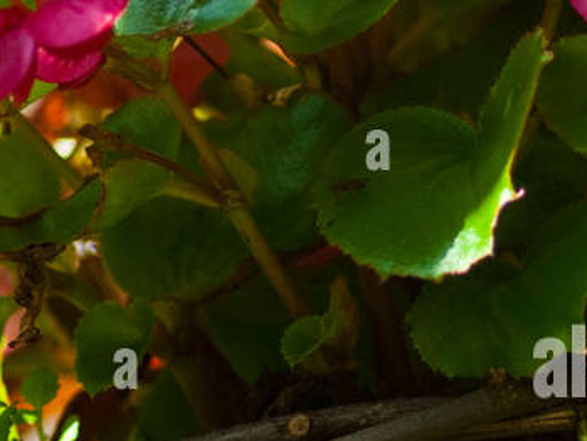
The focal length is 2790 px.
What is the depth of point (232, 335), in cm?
69.5
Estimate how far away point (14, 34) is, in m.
0.619
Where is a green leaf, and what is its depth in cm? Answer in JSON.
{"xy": [429, 179], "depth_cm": 63.2}
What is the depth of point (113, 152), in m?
0.647
